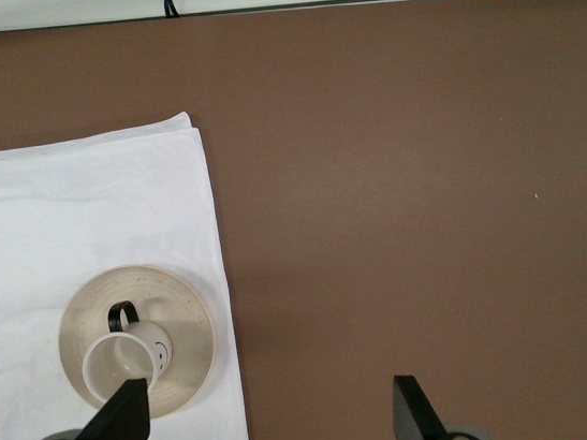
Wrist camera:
Q: Depth-wise, point (121, 424) or point (188, 48): which comes first?
A: point (121, 424)
Q: How far does point (376, 215) lie from the point of view of this shot, in m? No need to be exact.
A: about 0.61 m
Q: What distance is point (438, 374) from the camera at, in m? No need to be exact.
A: about 0.61 m
Q: Looking at this photo, what's the depth of point (319, 287), in m? No need to be exact.
A: about 0.61 m
Q: What's the range from the camera to point (71, 390), in m? No need to be exact.
A: about 0.61 m
Q: Give an estimate of the distance between point (438, 374) and point (319, 287). Report lengths in m. No need to be exact.
A: about 0.22 m
